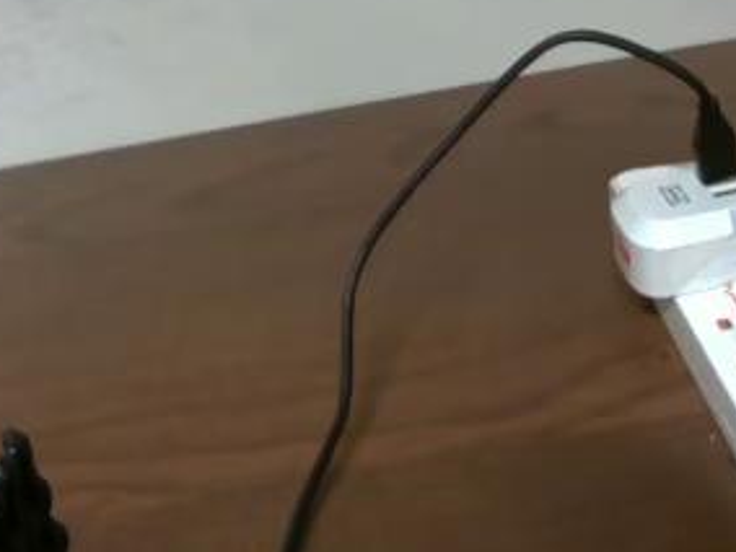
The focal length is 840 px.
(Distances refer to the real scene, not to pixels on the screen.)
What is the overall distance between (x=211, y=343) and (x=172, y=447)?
65 millimetres

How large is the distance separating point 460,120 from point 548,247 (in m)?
0.156

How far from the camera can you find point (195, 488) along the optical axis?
1.123ft

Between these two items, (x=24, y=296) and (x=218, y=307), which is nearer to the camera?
(x=218, y=307)

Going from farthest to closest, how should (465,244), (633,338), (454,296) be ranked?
(465,244) > (454,296) > (633,338)

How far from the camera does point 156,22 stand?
584 mm

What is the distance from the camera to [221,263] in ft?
1.565

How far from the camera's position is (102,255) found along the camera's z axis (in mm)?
511

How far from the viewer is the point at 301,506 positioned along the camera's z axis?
0.319 m

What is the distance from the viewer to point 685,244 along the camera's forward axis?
0.317 metres

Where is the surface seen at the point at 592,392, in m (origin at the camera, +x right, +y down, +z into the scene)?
(0.090, 0.046, 0.334)

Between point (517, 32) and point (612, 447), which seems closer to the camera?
point (612, 447)

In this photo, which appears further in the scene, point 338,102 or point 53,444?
point 338,102

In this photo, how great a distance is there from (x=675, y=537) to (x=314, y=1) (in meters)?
0.431

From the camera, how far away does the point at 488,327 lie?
0.380 metres

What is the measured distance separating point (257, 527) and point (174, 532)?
3.2 centimetres

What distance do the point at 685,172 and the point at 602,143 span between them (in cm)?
16.6

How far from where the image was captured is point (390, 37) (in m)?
0.589

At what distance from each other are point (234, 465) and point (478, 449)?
9.8 cm

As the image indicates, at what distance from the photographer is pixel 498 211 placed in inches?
18.12

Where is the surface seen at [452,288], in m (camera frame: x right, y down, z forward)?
(0.042, 0.006, 0.410)

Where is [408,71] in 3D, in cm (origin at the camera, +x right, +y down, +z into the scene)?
(3.0, -14.9, 60.3)

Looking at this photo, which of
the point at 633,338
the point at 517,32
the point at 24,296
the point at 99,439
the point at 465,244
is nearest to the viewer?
the point at 633,338
